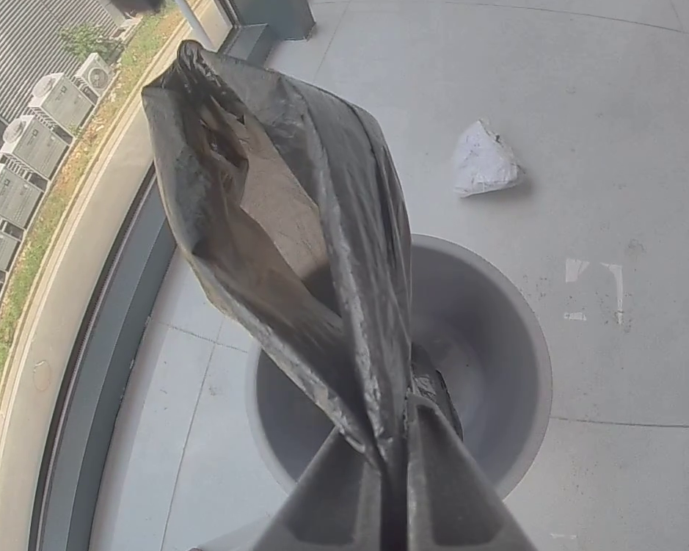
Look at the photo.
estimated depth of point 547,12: 626 mm
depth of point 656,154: 491 mm
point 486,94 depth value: 598 mm
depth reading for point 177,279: 627 mm
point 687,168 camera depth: 471 mm
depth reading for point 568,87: 564 mm
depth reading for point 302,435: 325 mm
